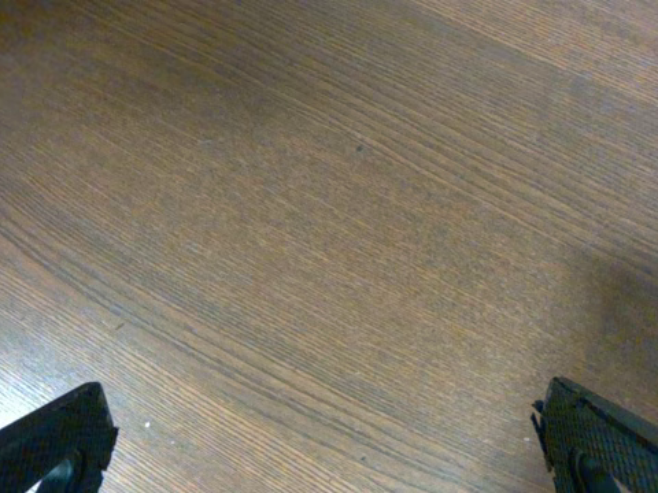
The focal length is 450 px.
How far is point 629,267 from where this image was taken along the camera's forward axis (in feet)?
0.835

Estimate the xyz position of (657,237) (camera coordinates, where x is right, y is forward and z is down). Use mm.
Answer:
(192, 257, -5)

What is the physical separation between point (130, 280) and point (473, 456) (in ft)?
0.730

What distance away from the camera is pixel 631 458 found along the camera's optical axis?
6.8 cm

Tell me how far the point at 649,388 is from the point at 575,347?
4.4 cm

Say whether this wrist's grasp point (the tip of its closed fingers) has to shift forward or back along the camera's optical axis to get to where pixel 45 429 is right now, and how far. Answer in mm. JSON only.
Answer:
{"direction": "back", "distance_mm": 21}

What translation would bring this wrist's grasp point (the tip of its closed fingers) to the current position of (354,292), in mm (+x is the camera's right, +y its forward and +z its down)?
(15, 166, -7)

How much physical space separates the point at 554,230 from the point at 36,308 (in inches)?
12.45

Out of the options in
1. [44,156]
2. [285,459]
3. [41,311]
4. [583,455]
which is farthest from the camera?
[44,156]

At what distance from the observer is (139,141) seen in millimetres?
289

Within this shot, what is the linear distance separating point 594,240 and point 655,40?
0.141 meters

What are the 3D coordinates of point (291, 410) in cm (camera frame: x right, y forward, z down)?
(-2.1, 25.1, 9.2)

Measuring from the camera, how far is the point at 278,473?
0.244m

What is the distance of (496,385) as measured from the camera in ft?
0.807

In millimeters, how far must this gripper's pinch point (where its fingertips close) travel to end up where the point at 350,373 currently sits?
162

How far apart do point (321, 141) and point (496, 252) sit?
0.126 metres

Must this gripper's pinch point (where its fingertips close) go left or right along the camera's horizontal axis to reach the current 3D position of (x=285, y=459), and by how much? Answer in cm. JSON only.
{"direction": "left", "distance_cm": 2.3}

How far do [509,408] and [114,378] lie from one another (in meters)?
0.226

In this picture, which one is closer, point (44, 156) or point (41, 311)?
point (41, 311)

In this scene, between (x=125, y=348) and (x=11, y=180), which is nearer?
(x=125, y=348)

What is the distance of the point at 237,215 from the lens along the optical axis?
275 millimetres

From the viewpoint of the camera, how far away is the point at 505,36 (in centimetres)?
28.8

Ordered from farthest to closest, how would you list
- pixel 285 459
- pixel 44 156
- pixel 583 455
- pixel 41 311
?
pixel 44 156 > pixel 41 311 > pixel 285 459 > pixel 583 455

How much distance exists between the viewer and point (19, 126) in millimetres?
297

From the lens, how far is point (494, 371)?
248 millimetres

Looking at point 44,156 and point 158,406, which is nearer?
point 158,406

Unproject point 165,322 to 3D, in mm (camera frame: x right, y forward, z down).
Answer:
(-97, 264, 45)
